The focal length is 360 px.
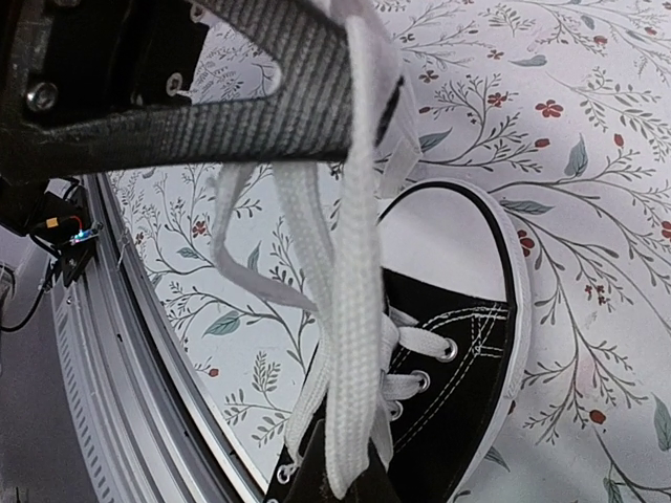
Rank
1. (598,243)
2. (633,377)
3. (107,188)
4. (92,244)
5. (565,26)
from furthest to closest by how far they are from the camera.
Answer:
(107,188) → (92,244) → (565,26) → (598,243) → (633,377)

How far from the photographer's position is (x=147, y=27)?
61 mm

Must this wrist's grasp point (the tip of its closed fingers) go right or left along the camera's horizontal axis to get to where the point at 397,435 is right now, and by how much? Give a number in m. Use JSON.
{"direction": "right", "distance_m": 0.023}

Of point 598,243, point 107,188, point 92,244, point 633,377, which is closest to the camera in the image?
point 633,377

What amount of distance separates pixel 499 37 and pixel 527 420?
26.3 centimetres

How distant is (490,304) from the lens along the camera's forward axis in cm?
12.9

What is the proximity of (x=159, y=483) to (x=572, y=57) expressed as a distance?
41.9cm

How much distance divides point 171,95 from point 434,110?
18.6 cm

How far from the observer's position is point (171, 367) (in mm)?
233

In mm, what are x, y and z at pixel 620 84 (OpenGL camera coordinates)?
(186, 109, -166)

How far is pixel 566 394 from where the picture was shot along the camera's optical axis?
0.126 m

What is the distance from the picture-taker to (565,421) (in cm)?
12.1

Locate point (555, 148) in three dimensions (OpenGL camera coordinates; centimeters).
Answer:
(12.5, 5.8, -17.3)

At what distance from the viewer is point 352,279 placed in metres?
0.055

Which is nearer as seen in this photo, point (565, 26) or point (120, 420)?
point (565, 26)

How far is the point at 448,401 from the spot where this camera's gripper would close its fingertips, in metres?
0.053

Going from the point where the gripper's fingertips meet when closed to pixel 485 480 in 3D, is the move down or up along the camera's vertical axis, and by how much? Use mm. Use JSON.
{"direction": "down", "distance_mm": 50}

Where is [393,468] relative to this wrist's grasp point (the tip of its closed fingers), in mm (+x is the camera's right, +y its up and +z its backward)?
(21, -36, -31)

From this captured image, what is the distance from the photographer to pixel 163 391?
0.747ft

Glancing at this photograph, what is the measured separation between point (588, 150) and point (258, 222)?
0.719 feet

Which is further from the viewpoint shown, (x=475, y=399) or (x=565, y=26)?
(x=565, y=26)

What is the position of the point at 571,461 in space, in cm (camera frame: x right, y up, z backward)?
(10.1, -9.2, -11.2)

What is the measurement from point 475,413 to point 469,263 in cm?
5.9

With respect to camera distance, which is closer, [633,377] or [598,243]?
[633,377]

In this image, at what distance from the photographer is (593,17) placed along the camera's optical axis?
194 millimetres

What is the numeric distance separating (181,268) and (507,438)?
9.90 inches

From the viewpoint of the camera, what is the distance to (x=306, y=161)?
0.057m
